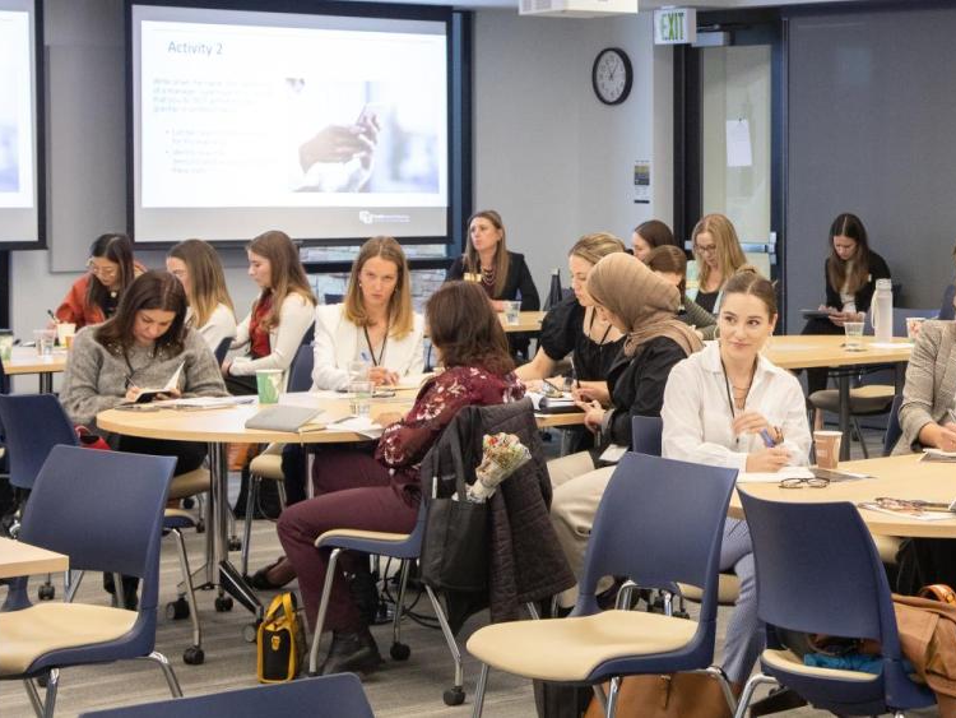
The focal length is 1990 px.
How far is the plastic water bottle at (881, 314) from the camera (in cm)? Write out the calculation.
Opposite edges: (881, 278), (883, 342)
Real size ≈ 29.7 cm
Apparent size = √((883 − 881)² + (342 − 278)²) = 64 px
Depth = focal length × real size / apparent size = 1990 × 29.7 / 64 = 923.5 cm
